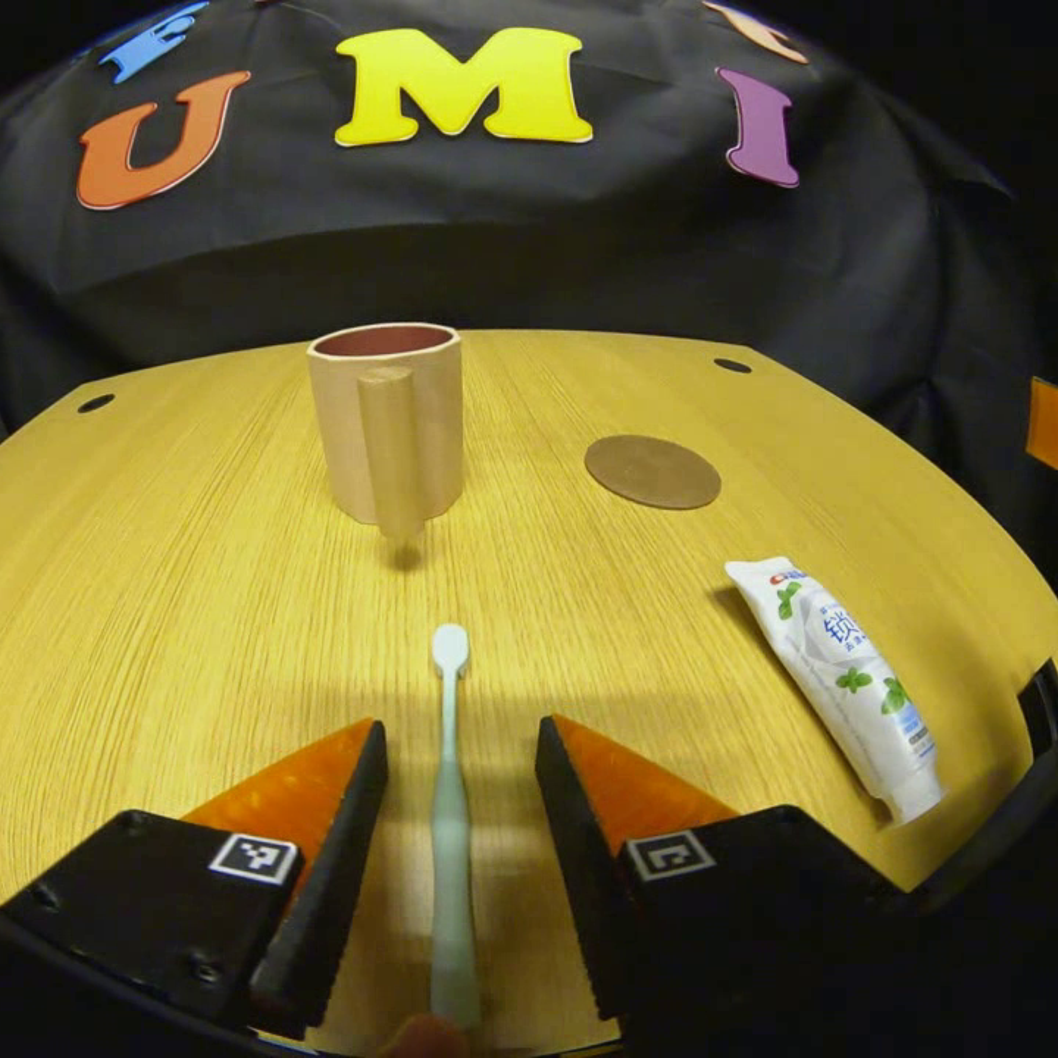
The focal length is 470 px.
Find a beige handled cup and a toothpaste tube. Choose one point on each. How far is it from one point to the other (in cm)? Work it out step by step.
Beige handled cup: pixel (407, 472), depth ≈ 17.7 cm
Toothpaste tube: pixel (839, 670), depth ≈ 13.2 cm
Offset across the image ≈ 18.8 cm
Depth offset = 17.7 - 13.2 = 4.5 cm
Straight-line distance = √(offset across the image² + depth offset²) = √(18.8² + 4.5²) = 19.3 cm
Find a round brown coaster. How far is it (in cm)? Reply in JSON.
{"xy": [650, 472], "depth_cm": 27.2}
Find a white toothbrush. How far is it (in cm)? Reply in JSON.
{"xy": [447, 825], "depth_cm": 11.8}
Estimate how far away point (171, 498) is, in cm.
26.0
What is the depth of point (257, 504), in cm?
25.4
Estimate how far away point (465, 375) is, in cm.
40.1
